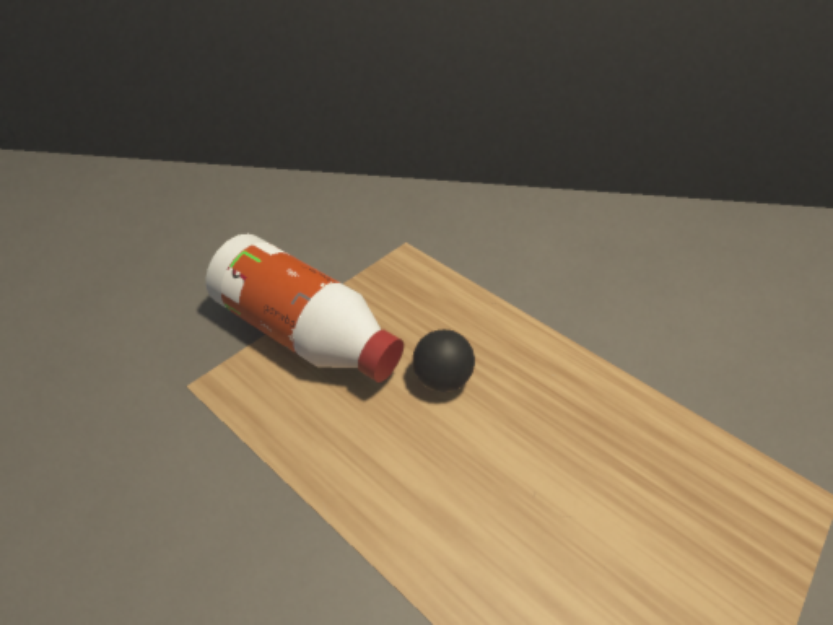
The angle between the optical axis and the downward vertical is 45 degrees.
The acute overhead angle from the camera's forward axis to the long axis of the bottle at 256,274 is 57 degrees.
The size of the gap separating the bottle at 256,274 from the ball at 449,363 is 0.6 cm.
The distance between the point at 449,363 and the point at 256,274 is 13.6 cm.
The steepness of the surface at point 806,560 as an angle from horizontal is 0 degrees.
